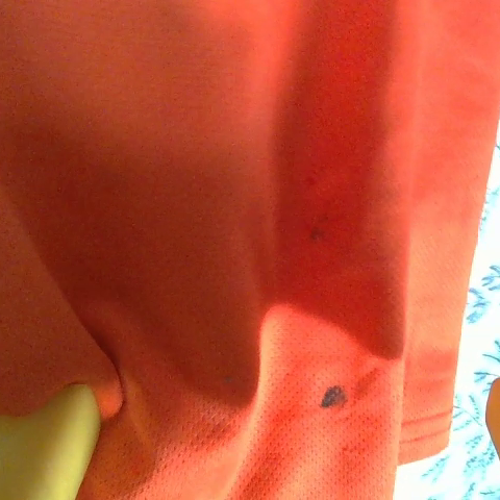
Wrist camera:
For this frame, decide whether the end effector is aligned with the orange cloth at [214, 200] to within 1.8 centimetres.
no

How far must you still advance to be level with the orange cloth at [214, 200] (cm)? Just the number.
2.8

